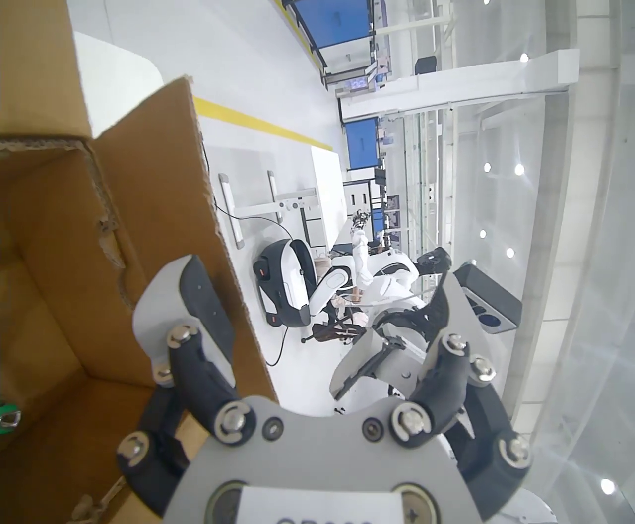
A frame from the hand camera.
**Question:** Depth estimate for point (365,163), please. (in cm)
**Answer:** about 644.7 cm

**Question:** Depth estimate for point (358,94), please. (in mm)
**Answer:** about 5341 mm

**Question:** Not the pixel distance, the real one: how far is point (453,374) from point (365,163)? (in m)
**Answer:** about 7.014 m

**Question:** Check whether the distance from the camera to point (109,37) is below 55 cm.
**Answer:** no

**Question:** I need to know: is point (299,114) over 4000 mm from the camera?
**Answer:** no

